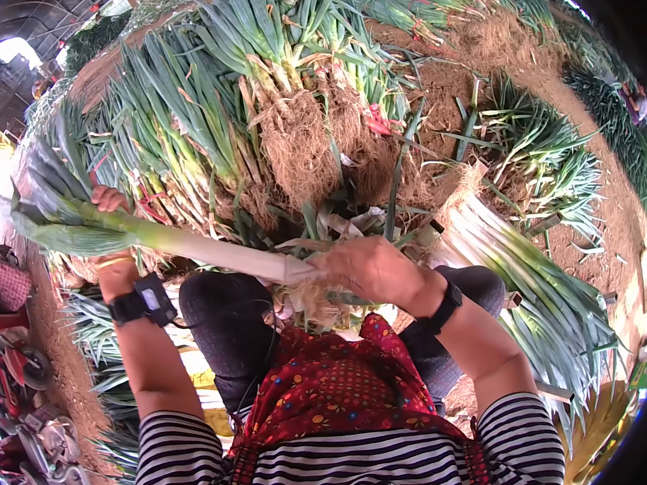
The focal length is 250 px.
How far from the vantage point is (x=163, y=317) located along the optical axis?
0.836 ft

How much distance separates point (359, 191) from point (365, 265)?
557 millimetres

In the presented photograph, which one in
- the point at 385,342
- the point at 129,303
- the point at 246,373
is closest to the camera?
the point at 129,303

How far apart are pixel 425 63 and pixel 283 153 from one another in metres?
1.234

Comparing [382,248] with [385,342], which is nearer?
[382,248]

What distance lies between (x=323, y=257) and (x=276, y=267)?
55 mm

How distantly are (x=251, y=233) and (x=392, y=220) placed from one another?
0.458m

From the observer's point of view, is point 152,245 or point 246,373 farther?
point 246,373

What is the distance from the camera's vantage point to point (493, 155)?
940mm

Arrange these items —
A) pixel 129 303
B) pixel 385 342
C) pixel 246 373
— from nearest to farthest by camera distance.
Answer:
pixel 129 303 < pixel 246 373 < pixel 385 342

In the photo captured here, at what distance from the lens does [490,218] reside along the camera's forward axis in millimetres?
643

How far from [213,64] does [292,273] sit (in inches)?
32.72

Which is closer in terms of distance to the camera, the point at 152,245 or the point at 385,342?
the point at 152,245

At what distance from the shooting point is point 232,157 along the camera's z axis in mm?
734

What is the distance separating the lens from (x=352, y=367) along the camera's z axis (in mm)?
384

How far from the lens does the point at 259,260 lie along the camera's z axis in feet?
0.922

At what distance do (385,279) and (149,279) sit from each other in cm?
28.0

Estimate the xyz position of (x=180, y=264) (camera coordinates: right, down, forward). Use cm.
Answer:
(-53.9, 8.6, 84.3)

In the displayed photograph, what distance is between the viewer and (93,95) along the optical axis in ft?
5.149

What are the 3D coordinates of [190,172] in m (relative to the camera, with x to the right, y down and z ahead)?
(-0.434, -0.232, 0.727)

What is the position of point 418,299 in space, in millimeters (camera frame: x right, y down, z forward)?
(113, 67, 278)

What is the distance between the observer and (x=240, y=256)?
277mm

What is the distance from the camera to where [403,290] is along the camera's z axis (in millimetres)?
275
